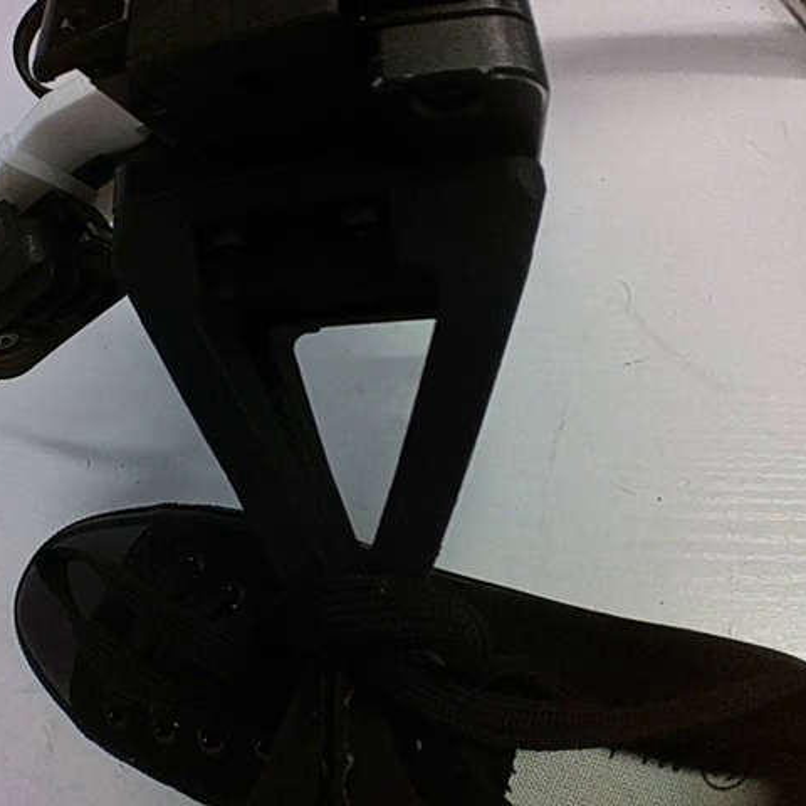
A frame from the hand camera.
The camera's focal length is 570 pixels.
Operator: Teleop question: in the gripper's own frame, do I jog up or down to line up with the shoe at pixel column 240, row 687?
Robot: down
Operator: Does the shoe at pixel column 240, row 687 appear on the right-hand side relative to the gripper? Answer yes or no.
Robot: No
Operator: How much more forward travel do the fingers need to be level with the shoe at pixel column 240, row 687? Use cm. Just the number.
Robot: 1.4
